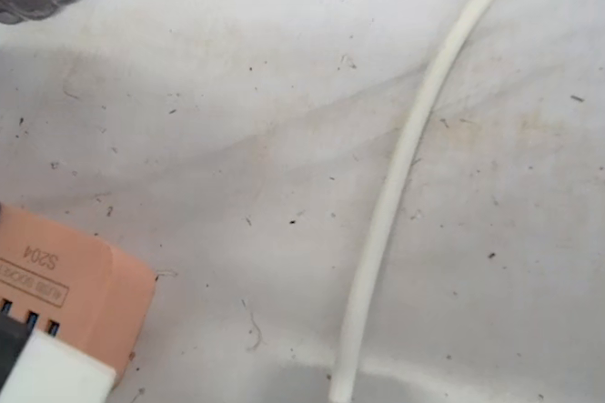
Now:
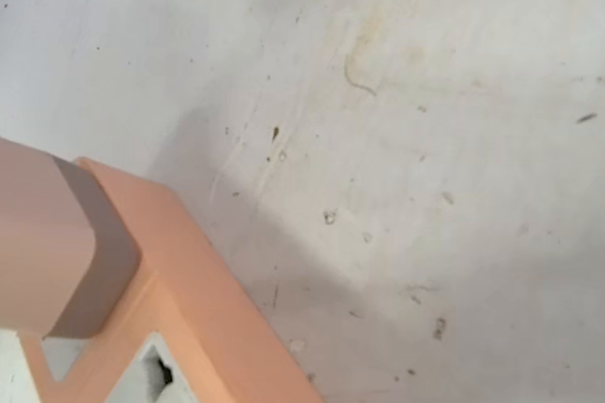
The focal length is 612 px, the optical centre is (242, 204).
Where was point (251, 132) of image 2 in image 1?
[4, 121]
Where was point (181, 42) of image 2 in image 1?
out of view
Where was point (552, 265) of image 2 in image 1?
[157, 176]
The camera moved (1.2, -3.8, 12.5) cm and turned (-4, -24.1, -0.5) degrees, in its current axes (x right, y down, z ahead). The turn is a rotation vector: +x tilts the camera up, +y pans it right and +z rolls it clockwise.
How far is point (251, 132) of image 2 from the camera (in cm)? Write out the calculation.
Match in image 1: (4, 121)
Lens distortion: small
With the camera's turn undone = (4, 121) rotated by (4, 24.1, 0.5) degrees = (272, 83)
Disparity in y = 83 - 132 = -49 px
Pixels from centre = 83 - 204 = -121 px
Depth = (focal length · move down - pixels from centre · move ahead) / disparity = (612 · (-3.8) - (-121) · 12.5) / (-49) = (-2325.6 - (-1512.5)) / (-49) = -813.1 / (-49) = 16.6 cm
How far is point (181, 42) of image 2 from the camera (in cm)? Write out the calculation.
Match in image 1: out of view, so can't triangulate
Depth ≈ 20.6 cm
